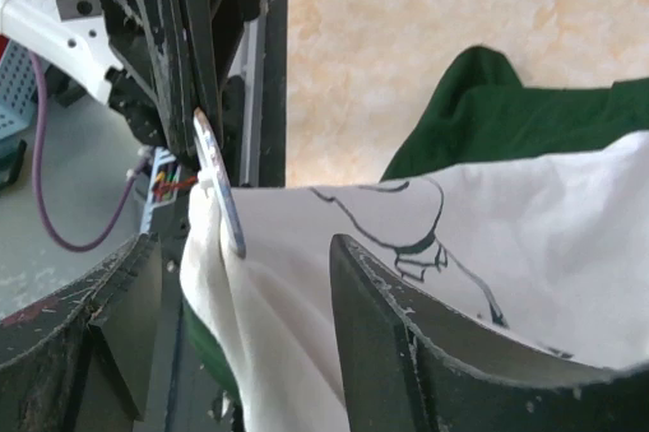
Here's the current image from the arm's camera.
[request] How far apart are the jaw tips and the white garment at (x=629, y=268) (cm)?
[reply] 30 centimeters
